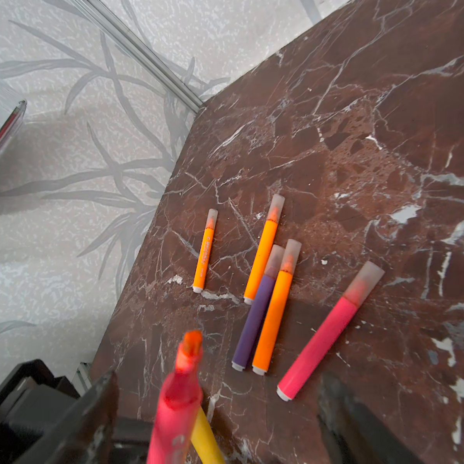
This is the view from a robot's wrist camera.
the short pale pinkish pen cap at x=369, y=274 L-R distance from jaws - right: 131 millimetres
fingertip-to-smaller orange pen at x=199, y=276 distance - 297 millimetres
the purple pen at x=251, y=329 side-to-side offset from the jaws - right: 43 millimetres
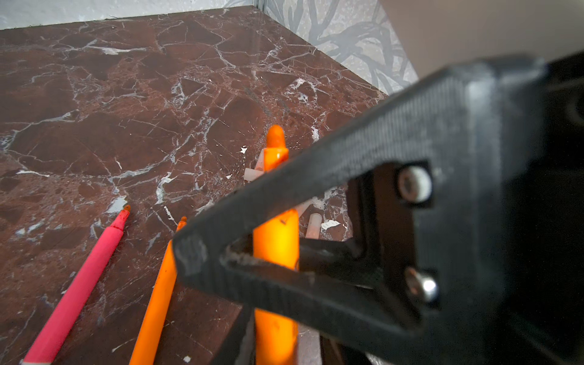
the pink pen at x=47, y=335 L-R distance from jaws - left: 173 millimetres
fingertip-to-orange pen at x=153, y=323 distance - 142 millimetres
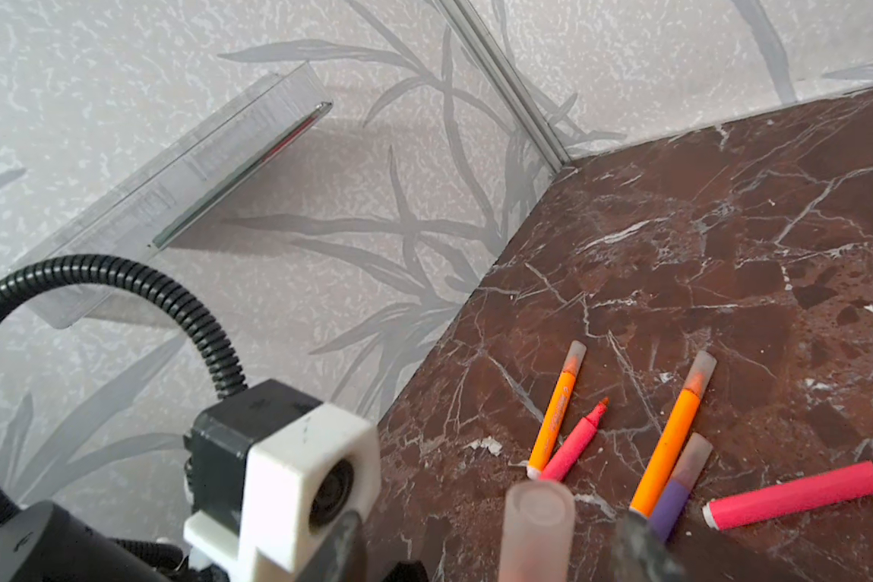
the translucent pen cap at x=539, y=501 L-R distance from jaws - right: 13 millimetres
fingertip-to-orange pen at x=681, y=419 distance - 331 millimetres
